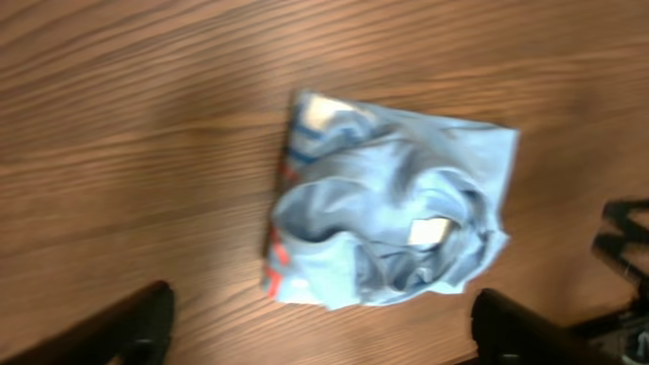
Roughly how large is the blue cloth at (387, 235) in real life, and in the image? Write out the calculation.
Real size ≈ 17.3 cm
Endpoints: (375, 304), (409, 111)
Apparent size = √((409 − 375)² + (304 − 111)²) = 196 px
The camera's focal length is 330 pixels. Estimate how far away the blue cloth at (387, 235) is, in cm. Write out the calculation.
Depth = focal length × real size / apparent size = 330 × 17.3 / 196 = 29.1 cm
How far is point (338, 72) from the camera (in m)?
0.288
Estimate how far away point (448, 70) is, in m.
0.309
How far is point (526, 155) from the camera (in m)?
0.356
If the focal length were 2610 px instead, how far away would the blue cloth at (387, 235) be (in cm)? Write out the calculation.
Depth = focal length × real size / apparent size = 2610 × 17.3 / 196 = 230.4 cm
